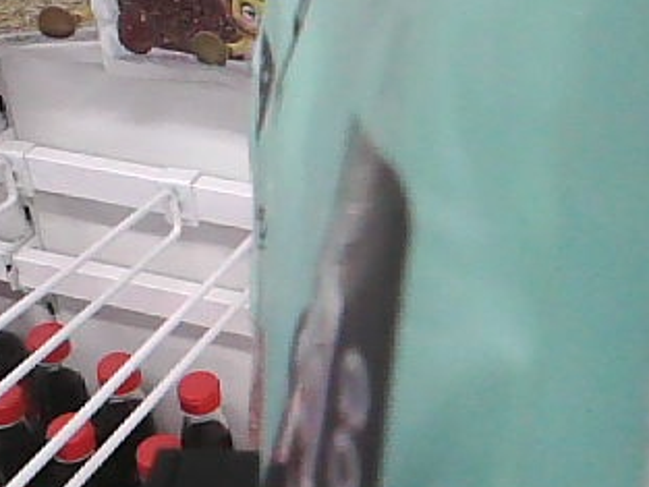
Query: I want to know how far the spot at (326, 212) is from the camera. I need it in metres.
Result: 0.083 metres, roughly.
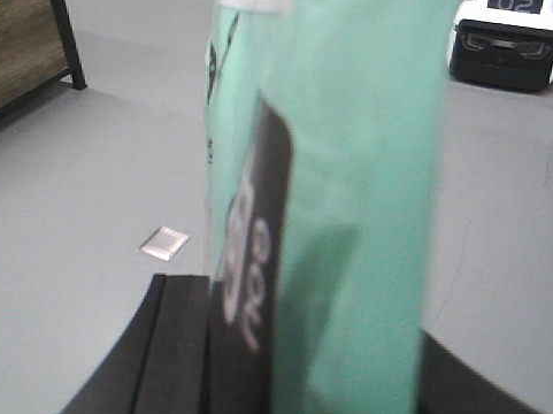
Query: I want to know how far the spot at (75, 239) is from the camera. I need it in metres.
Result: 1.699 metres, roughly.
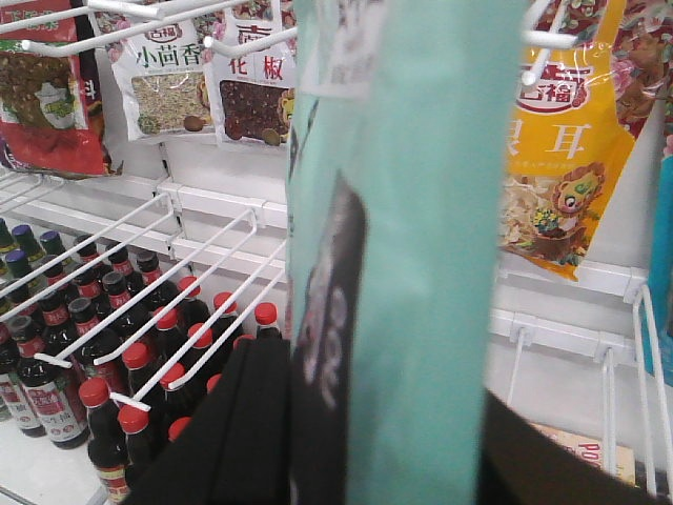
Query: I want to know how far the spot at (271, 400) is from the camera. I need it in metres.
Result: 0.090 metres, roughly.
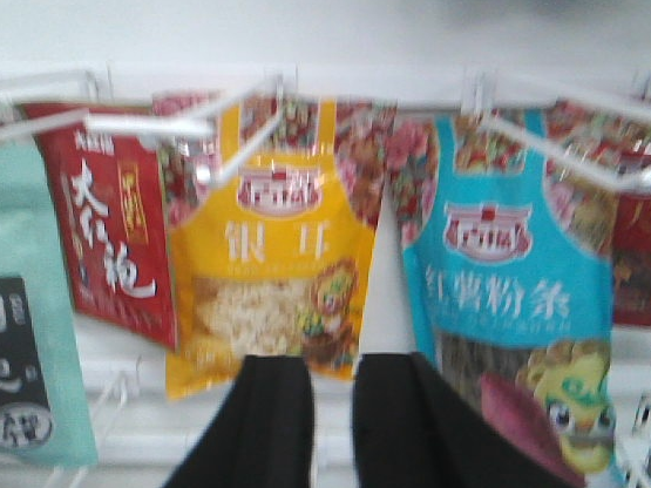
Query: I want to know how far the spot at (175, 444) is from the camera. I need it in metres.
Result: 0.623 metres, roughly.
